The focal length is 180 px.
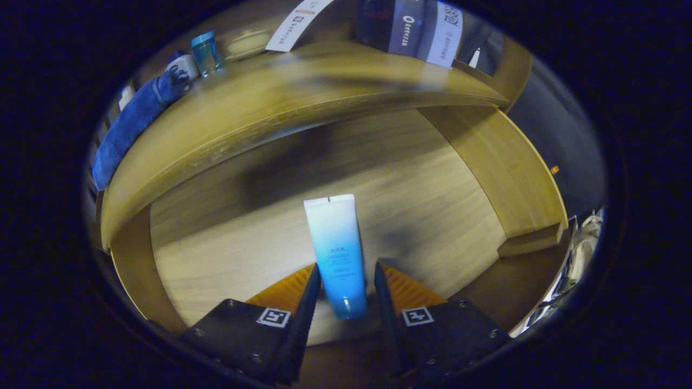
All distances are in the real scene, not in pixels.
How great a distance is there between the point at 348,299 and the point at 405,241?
0.087 meters

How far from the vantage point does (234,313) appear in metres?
0.057

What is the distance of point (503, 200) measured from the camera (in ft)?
0.548

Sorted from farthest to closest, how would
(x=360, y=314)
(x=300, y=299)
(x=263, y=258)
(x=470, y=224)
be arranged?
(x=470, y=224) → (x=263, y=258) → (x=360, y=314) → (x=300, y=299)

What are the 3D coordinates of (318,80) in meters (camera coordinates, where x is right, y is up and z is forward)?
(-0.020, 0.084, 0.081)

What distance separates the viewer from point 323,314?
142 millimetres

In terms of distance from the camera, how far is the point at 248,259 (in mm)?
154

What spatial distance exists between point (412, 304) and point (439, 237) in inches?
4.47

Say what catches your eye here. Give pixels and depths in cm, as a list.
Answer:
- tube (338, 254): 12.7 cm
- drawer (324, 178): 18.8 cm
- bench (281, 102): 7.1 cm

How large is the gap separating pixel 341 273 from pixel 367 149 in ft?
0.518

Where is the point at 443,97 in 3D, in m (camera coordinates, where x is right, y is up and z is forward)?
(0.064, 0.083, 0.090)

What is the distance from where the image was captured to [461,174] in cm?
20.3

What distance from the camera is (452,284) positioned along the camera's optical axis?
0.155 metres

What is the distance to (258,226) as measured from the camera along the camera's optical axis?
16.6 cm

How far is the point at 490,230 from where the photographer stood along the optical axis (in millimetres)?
179

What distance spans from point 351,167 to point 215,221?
177 mm

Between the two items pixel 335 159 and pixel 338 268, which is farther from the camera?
pixel 335 159

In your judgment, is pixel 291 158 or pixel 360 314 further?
pixel 291 158
